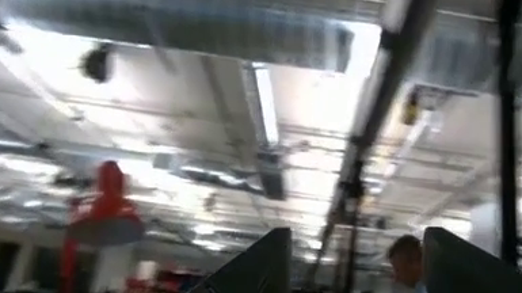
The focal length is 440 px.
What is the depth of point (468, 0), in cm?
172.3
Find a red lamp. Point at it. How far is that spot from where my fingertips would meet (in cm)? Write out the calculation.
Where the fingertips would meet: at (366, 251), depth ~ 11.0 cm
Red lamp: at (107, 225), depth ~ 67.4 cm
Forward = object depth - fingertip depth = 67.4 - 11.0 = 56.4 cm
Right of the fingertips ~ -34.7 cm
Down from the fingertips ~ 6.0 cm
Total distance = sqrt(forward**2 + right**2 + down**2) = sqrt(56.4**2 + (-34.7)**2 + 6.0**2) = 66.5 cm
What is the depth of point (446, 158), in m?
2.986
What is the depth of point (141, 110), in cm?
323.4
